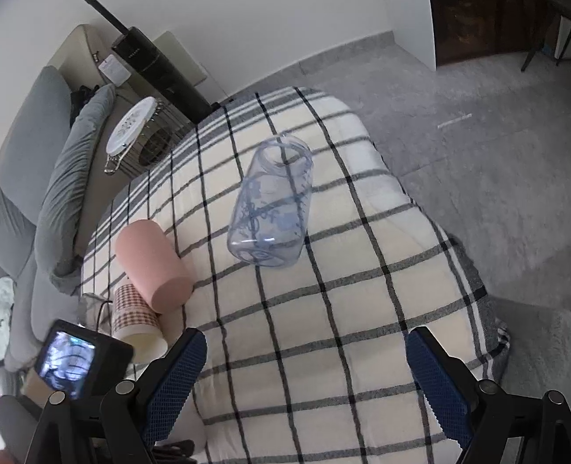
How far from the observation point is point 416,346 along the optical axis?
0.092m

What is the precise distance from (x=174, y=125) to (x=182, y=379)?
0.714 meters

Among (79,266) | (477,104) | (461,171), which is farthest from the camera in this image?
(477,104)

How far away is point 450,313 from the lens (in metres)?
0.186

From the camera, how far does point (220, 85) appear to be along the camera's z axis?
1142mm

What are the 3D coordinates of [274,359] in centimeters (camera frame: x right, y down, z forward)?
(-1.2, 11.7, 23.2)

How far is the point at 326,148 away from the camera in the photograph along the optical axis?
30.5cm

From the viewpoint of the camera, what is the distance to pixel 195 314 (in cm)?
29.0

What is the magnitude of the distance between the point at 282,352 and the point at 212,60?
4.033 ft

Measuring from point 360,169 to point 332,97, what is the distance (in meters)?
0.137

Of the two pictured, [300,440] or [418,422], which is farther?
[300,440]

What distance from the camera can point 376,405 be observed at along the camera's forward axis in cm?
17.9

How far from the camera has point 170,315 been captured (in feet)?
0.996

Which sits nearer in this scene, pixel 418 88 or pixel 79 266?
pixel 79 266

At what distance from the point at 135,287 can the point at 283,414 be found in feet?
0.705

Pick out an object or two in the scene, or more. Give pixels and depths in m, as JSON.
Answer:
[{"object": "pink cup", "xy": [154, 267], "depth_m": 0.269}]

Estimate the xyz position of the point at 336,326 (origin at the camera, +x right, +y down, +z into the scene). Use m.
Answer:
(0.044, 0.081, 0.222)

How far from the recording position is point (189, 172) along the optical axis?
39.4 centimetres
